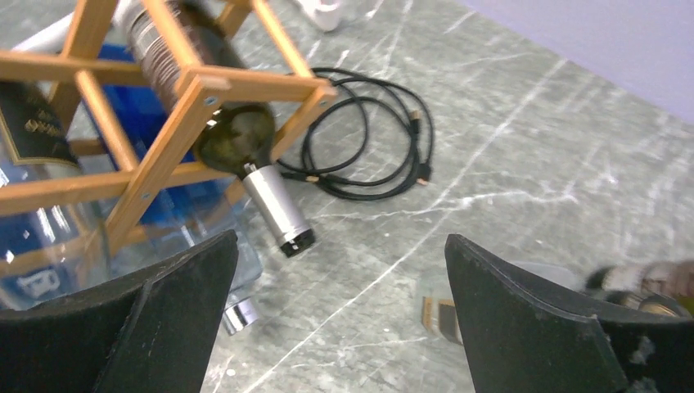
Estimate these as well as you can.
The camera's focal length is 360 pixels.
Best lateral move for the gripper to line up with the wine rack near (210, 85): left.
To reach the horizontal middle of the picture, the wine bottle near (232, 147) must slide right.
